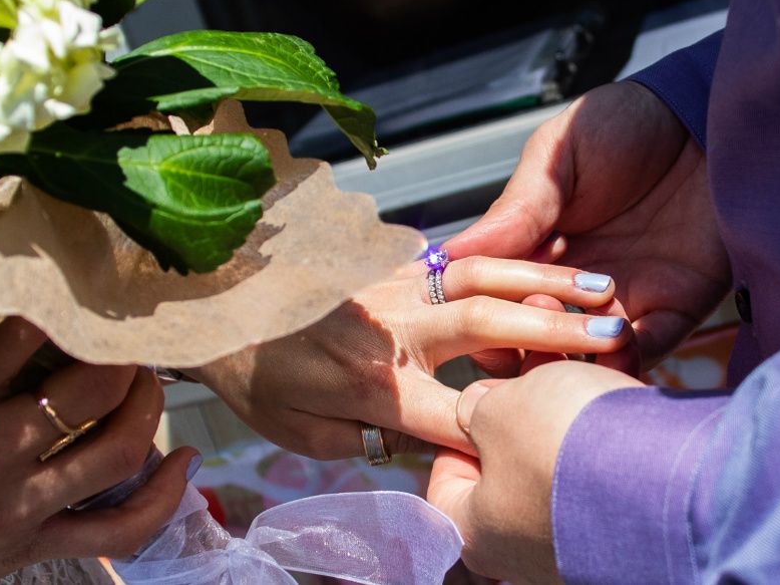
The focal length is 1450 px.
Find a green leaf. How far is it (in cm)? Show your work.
Location: (234, 78)
Edge pixels: (116, 65), (374, 112)
Size in pixels = √((374 - 116)² + (112 - 65)²) = 262 px
True size ≈ 11.3 cm
Distance from the camera = focal length × true size / size in pixels = 1450 × 11.3 / 262 = 62.5 cm
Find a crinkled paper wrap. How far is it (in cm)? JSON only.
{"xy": [156, 301], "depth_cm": 59.4}
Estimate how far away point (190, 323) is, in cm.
57.3
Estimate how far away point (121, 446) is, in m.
0.675
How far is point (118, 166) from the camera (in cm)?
57.3
